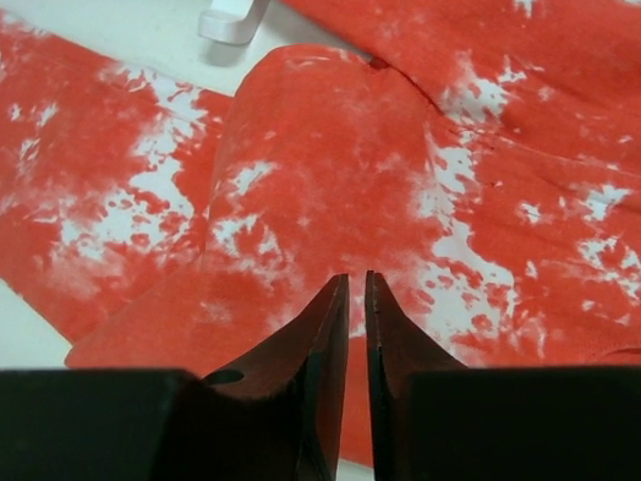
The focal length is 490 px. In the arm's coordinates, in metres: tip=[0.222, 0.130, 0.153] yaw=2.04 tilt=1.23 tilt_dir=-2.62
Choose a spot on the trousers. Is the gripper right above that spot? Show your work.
Trousers: at (470, 146)
Spot straight below the gripper: (403, 332)
Gap right in the image ≈ 0.043 m
Gap up in the image ≈ 0.098 m
Image right, in the arm's axes = (cos(yaw), sin(yaw)) = (cos(2.04), sin(2.04)) = (-0.452, 0.892)
Image up, in the arm's axes = (-sin(yaw), cos(yaw)) = (-0.892, -0.452)
Move = gap right × image right + gap up × image up = 0.043 × (-0.452, 0.892) + 0.098 × (-0.892, -0.452) = (-0.107, -0.006) m
Goal = tip + move = (0.222, 0.130) + (-0.107, -0.006) = (0.115, 0.124) m
Length of the move = √((-0.107)² + (-0.006)²) = 0.107 m
Lined up (within 0.02 m)? 0.107 ≥ 0.02, so no
